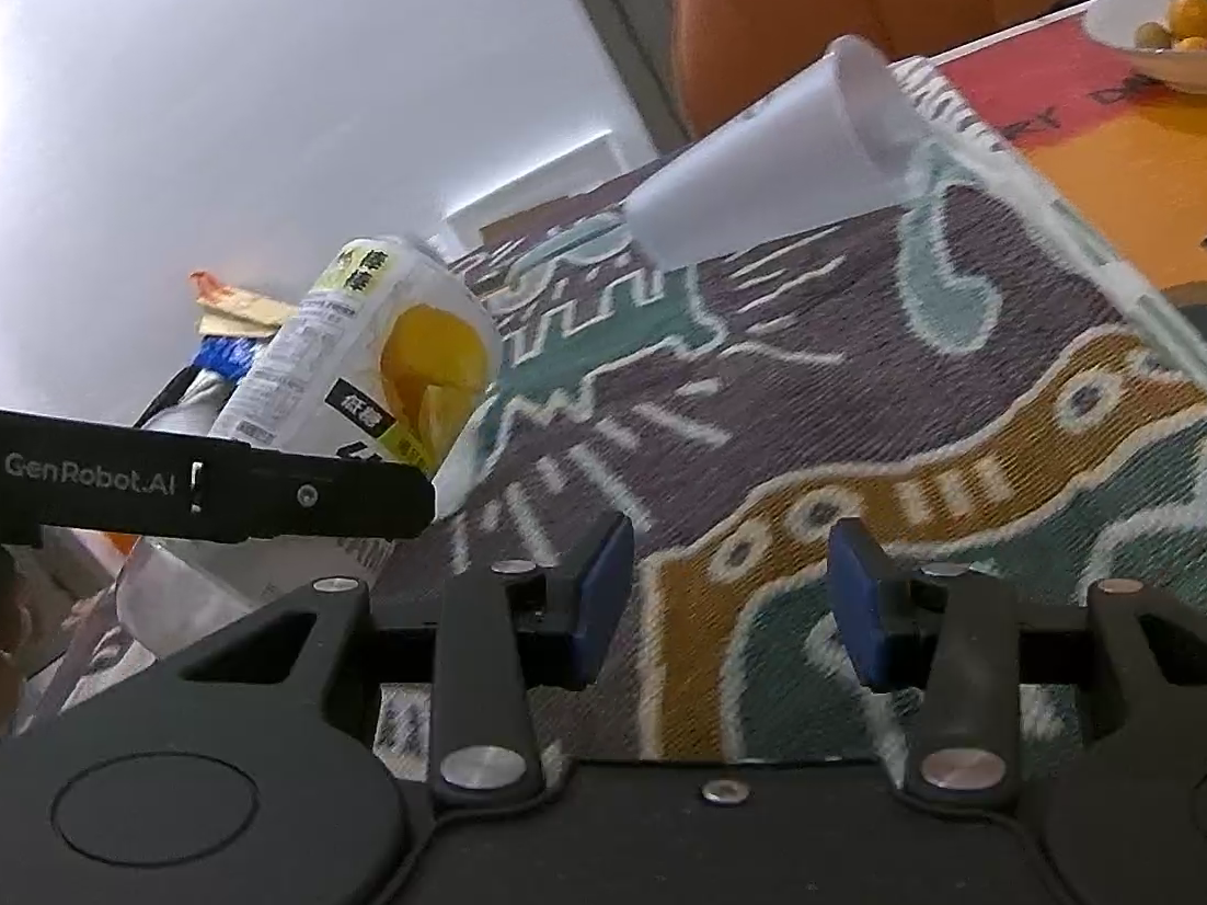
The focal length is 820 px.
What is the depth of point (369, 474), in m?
0.159
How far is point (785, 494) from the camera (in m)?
0.248
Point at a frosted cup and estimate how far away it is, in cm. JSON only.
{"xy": [820, 150], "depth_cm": 36.0}
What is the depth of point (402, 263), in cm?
21.1
